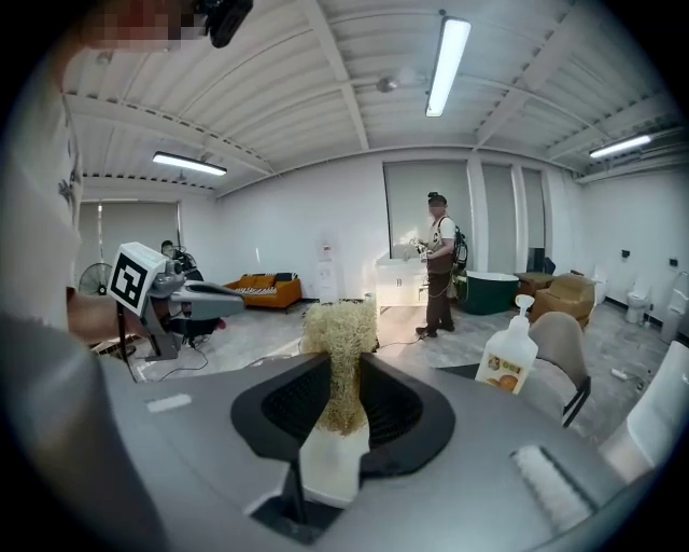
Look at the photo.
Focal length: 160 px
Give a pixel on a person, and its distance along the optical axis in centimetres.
[439, 263], 149 cm

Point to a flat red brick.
The camera can't see the flat red brick from here.

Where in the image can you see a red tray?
There isn't a red tray in this view.

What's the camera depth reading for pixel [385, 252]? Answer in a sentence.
It's roughly 269 cm from the lens.

